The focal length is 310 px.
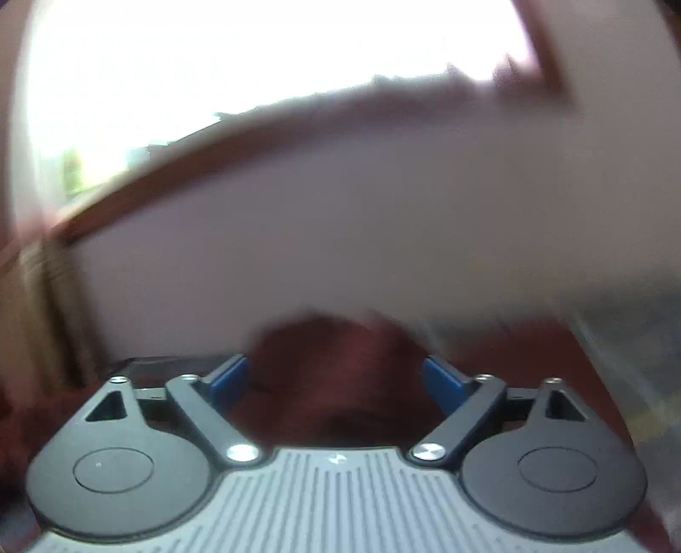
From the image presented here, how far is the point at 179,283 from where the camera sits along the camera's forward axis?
56.2 centimetres

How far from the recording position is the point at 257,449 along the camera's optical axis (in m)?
0.056

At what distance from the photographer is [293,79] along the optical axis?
468 millimetres

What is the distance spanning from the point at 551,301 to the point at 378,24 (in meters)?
0.573

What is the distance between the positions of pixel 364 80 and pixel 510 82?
24.5 centimetres

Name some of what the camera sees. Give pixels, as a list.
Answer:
- maroon garment (336, 362)

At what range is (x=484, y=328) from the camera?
1.563 ft

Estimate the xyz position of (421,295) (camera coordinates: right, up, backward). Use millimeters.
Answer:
(147, -22, -488)

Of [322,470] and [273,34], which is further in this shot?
[273,34]

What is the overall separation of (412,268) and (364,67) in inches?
13.76

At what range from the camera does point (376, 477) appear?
4.8cm

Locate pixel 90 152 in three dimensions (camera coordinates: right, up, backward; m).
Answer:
(-0.641, 0.346, -0.609)

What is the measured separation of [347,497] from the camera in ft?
0.141

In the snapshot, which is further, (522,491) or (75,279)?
(75,279)

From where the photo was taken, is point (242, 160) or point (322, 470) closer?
point (322, 470)

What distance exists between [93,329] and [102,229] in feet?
0.887

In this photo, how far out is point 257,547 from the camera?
0.102ft

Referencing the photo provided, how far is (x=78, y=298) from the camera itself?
608 mm
